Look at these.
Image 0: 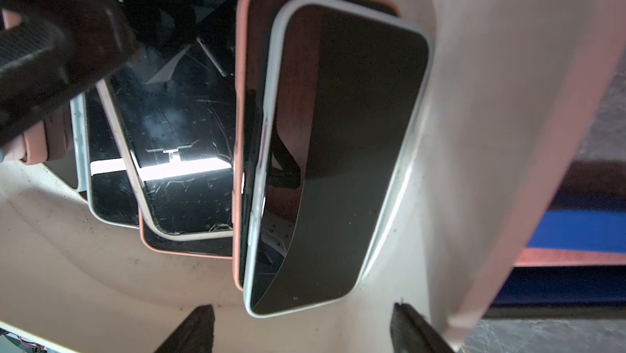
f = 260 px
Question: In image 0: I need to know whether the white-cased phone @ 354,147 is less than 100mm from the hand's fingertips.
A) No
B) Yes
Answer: B)

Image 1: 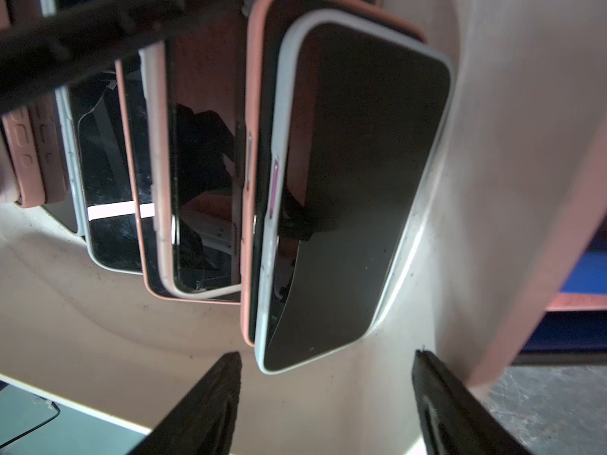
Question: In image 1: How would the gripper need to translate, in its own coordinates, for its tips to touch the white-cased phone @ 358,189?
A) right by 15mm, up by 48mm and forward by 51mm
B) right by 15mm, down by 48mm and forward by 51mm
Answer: A)

